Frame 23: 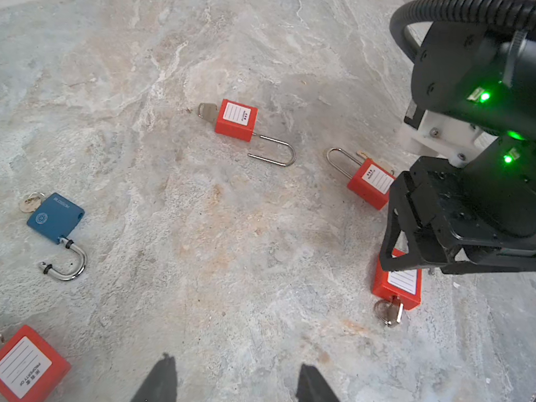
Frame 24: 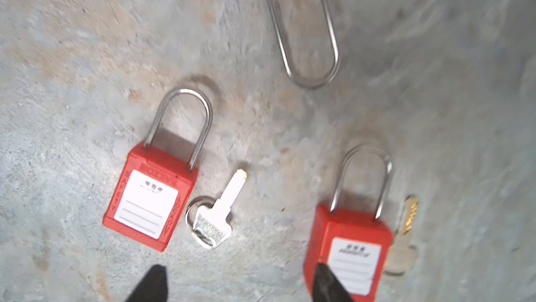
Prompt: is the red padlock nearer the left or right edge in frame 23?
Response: right

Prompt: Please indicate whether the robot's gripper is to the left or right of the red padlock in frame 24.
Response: right

